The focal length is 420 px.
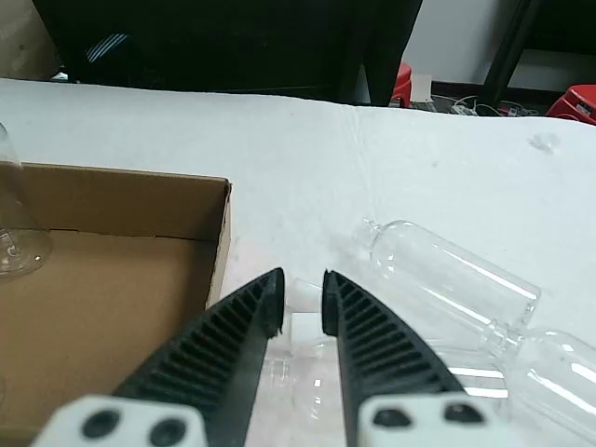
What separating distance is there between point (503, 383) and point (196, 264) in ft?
0.634

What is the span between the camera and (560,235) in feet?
1.124

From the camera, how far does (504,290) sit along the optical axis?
0.951 feet

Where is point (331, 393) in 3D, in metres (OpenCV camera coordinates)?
(0.014, 0.089, 0.221)

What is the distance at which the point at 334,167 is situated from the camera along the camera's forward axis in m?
0.375

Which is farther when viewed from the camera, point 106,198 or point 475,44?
point 475,44

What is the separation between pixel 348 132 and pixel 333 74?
9.74 inches

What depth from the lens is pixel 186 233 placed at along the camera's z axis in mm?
274

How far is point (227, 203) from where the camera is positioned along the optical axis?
23.8 centimetres

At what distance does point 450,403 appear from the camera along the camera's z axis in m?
0.078

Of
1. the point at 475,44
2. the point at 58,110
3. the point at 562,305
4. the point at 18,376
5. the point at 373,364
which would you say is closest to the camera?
the point at 373,364

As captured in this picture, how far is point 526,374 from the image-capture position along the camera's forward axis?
0.795 feet

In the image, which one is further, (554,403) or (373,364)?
(554,403)

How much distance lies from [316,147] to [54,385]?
0.907ft

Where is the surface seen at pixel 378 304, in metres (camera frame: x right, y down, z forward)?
(0.021, 0.022, 0.117)

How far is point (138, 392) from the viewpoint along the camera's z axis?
0.276 ft

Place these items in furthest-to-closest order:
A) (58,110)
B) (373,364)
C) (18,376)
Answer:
(58,110)
(18,376)
(373,364)

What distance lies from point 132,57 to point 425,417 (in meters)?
0.617

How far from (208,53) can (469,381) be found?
0.510m

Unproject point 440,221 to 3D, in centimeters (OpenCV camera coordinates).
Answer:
(10.9, -0.2, 33.7)

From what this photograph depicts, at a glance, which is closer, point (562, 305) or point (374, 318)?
point (374, 318)

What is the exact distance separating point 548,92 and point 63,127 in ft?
6.782

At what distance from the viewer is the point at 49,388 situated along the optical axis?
7.89 inches
